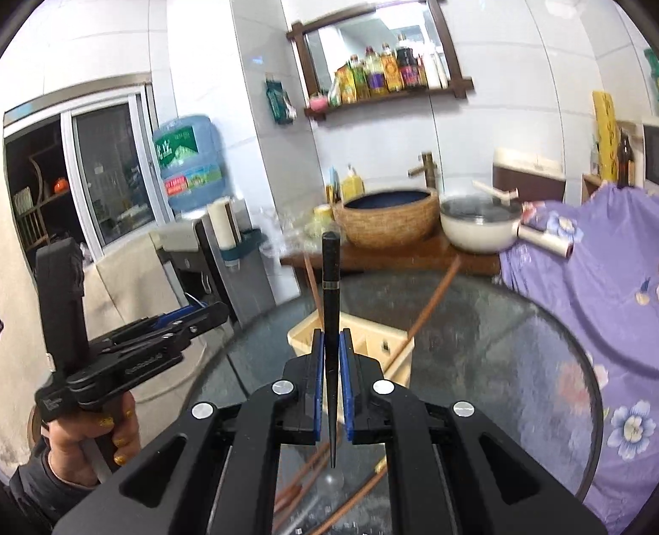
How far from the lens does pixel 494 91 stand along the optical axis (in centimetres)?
72.6

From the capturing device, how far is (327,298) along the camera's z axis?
104mm

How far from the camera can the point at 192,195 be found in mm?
896

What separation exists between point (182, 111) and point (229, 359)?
119.6 cm

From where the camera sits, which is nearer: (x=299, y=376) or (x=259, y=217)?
(x=299, y=376)

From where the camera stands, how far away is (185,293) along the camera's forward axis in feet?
3.67

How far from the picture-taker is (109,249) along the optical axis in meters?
0.83

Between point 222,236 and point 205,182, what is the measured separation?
0.24 metres

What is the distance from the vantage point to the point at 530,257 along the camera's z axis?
58.1 centimetres

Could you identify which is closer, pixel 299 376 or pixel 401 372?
pixel 299 376

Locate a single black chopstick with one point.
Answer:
(331,292)

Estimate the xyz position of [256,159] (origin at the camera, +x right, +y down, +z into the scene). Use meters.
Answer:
(-0.283, -0.421, 0.933)

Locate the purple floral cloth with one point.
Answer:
(606, 271)

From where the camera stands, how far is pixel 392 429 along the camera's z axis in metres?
0.06

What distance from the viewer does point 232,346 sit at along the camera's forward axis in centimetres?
57.4

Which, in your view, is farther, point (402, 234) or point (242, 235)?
point (242, 235)

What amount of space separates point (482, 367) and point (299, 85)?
1.34 metres

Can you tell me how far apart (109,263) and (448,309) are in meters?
1.21

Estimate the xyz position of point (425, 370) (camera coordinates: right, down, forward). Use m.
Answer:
(0.164, 0.176, 0.403)
